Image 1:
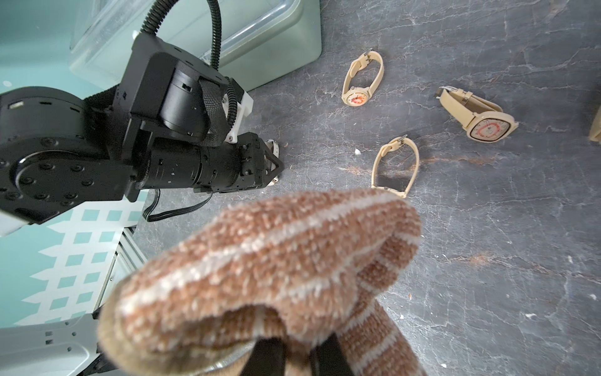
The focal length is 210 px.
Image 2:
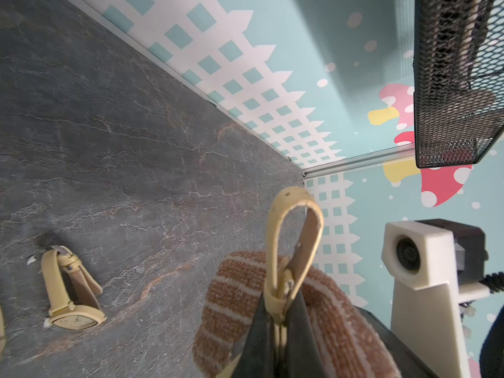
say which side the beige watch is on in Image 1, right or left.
right
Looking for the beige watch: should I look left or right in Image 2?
left
